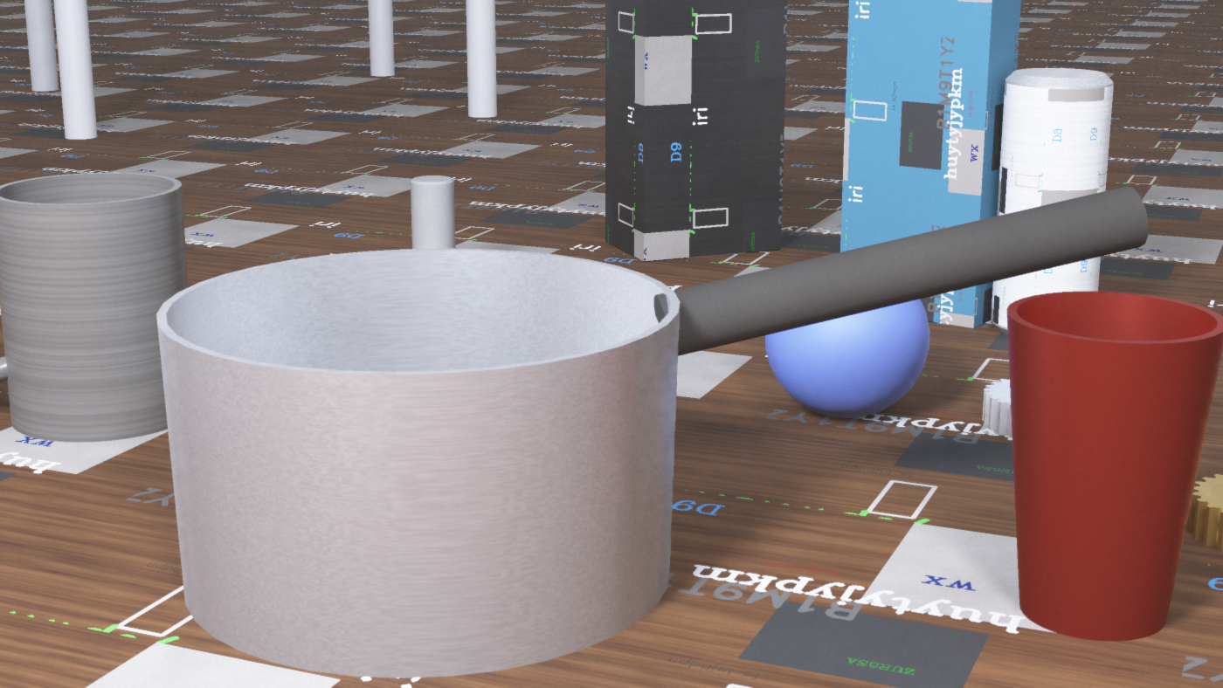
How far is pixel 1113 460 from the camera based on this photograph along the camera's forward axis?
0.52 metres

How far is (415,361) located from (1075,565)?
0.26 meters

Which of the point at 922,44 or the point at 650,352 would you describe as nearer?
the point at 650,352

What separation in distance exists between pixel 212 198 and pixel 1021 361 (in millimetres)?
859

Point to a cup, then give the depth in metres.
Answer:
(1106, 453), 0.521 metres

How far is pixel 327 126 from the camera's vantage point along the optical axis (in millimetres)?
1638

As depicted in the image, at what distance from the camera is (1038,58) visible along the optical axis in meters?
2.23

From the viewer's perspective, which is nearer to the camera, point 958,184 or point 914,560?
point 914,560

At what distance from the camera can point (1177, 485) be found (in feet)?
1.74

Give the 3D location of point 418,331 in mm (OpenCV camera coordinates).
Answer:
(-73, -5, 658)

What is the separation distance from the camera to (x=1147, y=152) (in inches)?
58.51

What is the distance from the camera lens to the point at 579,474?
520mm

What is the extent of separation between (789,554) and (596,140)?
0.98 m

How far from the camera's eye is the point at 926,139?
0.90m

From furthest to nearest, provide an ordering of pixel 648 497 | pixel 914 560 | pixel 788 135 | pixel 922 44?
pixel 788 135 > pixel 922 44 > pixel 914 560 > pixel 648 497

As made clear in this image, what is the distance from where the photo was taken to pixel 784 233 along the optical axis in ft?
3.79

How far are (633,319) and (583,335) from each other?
3.0 centimetres

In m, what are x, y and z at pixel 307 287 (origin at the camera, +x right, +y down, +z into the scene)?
(-0.111, -0.021, 0.638)
